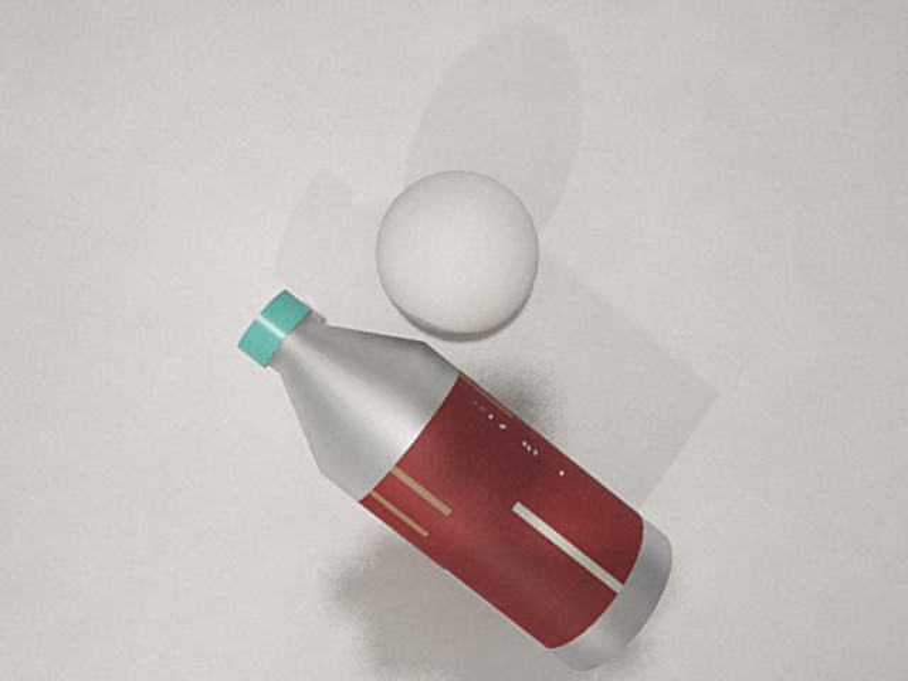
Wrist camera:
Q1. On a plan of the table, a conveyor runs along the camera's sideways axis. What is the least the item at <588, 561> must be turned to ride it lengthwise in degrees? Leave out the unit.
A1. 39

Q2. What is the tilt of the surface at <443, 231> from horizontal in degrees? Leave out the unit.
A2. 16

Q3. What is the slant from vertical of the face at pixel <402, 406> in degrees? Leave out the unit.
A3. 75

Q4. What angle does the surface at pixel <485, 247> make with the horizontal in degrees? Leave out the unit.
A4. 12

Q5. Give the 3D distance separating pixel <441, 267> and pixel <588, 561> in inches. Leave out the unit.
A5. 4.7

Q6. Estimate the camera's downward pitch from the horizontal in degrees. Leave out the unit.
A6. 84

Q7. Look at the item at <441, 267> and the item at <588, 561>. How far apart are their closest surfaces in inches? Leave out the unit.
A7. 0.2

